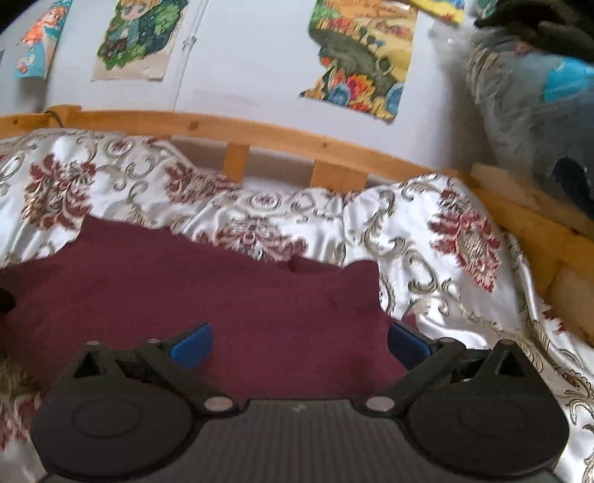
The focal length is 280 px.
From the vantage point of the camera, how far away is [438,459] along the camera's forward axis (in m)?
0.04

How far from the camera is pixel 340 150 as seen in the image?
21.63 inches

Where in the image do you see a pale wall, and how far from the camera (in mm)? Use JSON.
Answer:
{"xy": [245, 59], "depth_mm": 520}

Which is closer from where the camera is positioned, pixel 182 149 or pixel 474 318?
pixel 474 318

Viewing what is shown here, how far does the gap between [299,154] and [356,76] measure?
254 millimetres

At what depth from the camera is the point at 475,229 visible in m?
0.39

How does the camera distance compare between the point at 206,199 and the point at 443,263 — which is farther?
the point at 206,199

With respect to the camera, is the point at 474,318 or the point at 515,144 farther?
the point at 515,144

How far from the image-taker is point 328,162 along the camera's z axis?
0.56 m

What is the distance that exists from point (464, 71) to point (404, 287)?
57.5cm

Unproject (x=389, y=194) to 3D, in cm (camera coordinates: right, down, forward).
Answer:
(16.5, -11.9, 48.1)

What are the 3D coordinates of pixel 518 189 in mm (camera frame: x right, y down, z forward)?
(441, -141, 415)

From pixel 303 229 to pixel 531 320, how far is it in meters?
0.36

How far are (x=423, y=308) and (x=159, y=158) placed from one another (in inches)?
21.52

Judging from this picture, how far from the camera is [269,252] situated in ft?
1.16

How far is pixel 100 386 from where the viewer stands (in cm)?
5.1

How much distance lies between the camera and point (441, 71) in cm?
52.4

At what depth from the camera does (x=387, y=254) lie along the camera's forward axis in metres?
0.38
